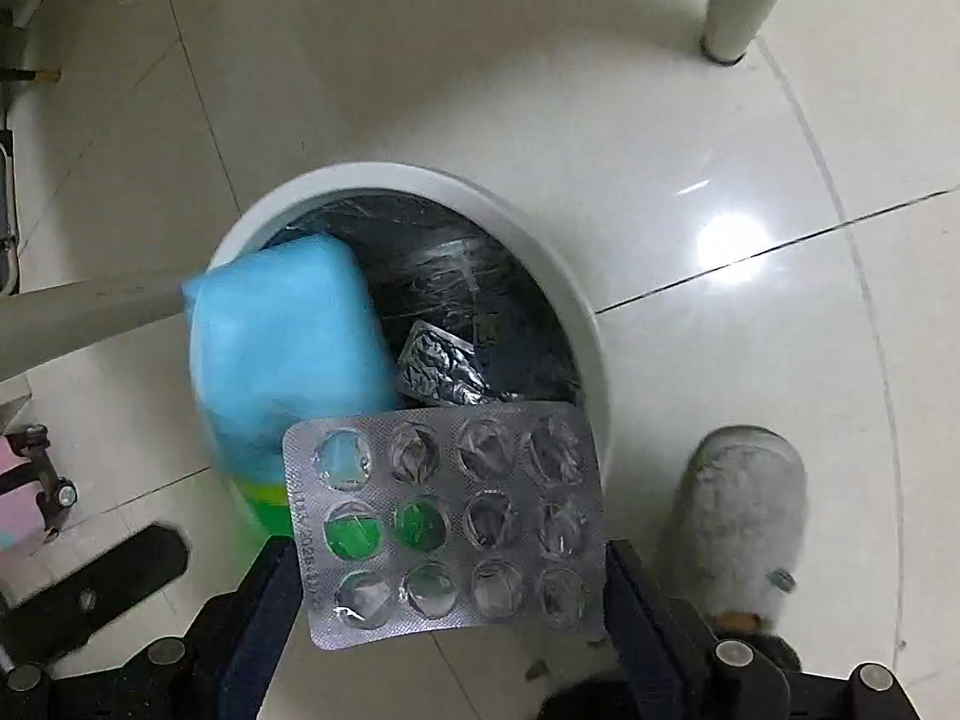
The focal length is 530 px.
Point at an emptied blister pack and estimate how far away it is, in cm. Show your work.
Location: (429, 518)
Endpoints: (294, 535), (601, 515)
Size in pixels = √((601 − 294)² + (535 − 515)²) = 308 px
Actual size ≈ 7.3 cm
Distance = focal length × actual size ÷ size in pixels = 530 × 7.3 ÷ 308 = 12.6 cm
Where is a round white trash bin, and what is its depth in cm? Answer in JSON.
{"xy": [295, 198], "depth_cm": 23.7}
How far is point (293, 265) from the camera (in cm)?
22.8
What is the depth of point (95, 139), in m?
0.627
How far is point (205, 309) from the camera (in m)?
0.217
